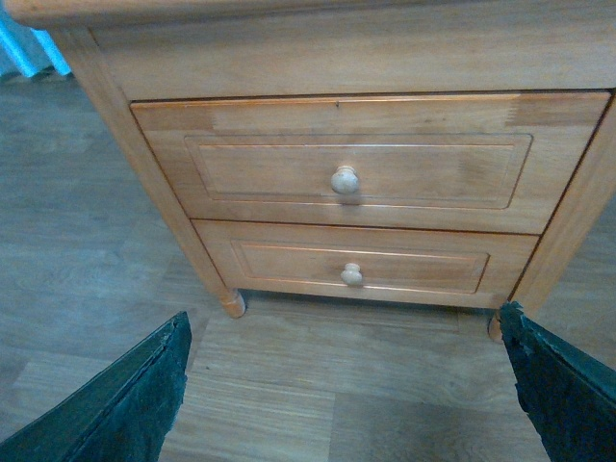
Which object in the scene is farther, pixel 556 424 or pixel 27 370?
pixel 27 370

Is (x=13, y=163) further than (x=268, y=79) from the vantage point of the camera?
Yes

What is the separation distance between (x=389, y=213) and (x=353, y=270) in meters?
0.10

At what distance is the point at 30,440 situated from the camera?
0.201 ft

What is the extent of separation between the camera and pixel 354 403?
1.722ft

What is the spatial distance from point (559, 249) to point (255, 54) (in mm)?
336

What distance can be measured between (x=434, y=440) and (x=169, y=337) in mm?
498

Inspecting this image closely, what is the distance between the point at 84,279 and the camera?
2.449 ft

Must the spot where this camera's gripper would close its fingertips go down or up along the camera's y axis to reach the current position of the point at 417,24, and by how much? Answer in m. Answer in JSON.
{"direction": "up", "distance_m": 0.156}

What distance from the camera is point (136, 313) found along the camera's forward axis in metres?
0.68

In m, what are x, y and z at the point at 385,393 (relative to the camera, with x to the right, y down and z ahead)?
(0.106, 0.218, 0.528)

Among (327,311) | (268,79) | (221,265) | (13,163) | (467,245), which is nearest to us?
(268,79)

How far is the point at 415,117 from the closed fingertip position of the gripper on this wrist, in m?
0.23

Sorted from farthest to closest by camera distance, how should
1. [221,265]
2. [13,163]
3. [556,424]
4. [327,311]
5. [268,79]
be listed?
[13,163]
[327,311]
[221,265]
[268,79]
[556,424]

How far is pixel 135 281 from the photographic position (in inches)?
28.49

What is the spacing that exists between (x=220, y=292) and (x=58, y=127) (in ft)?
3.14

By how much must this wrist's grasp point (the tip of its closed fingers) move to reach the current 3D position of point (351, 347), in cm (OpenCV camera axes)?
(5.7, 14.7, 47.7)

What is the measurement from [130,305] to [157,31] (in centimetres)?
54.0

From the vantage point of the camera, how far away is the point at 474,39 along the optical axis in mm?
242

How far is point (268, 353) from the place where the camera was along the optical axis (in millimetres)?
591

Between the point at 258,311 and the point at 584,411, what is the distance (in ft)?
1.95

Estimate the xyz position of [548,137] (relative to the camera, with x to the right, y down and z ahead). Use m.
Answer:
(0.180, -0.074, 0.285)

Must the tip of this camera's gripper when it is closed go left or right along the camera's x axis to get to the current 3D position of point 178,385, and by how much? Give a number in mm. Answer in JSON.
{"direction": "left", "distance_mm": 40}

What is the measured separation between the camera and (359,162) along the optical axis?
1.094ft

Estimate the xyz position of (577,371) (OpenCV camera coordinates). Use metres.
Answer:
(0.052, 0.026, 0.073)

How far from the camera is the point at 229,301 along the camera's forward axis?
593 mm
